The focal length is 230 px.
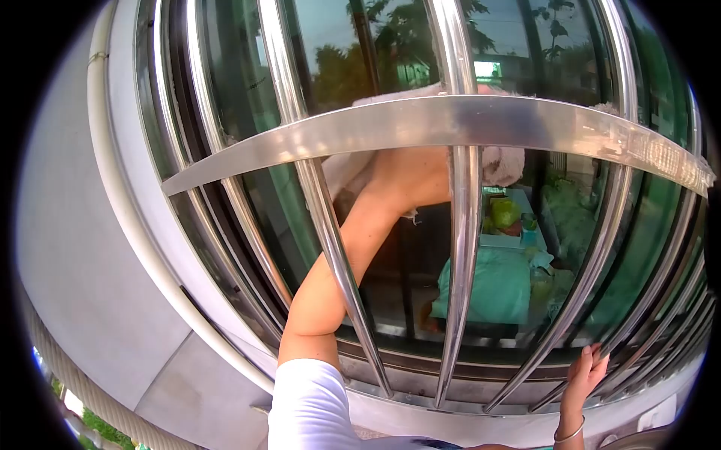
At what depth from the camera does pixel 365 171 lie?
0.261 m

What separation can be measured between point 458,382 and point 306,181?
58.0 cm

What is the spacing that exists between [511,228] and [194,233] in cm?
205.3

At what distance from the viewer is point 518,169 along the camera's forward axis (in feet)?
0.574

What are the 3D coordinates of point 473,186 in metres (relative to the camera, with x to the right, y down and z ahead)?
(0.068, -0.034, 0.138)

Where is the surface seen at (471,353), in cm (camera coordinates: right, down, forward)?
(28.7, 32.3, 55.1)

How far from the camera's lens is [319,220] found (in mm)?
203

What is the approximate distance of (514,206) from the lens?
1748mm

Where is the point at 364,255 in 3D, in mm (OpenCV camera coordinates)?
(-6, 18, 255)

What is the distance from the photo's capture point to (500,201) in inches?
71.13

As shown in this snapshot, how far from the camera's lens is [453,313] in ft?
0.689

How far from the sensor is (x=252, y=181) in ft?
1.697

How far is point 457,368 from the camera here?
0.487 m

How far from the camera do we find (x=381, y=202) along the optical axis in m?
0.232
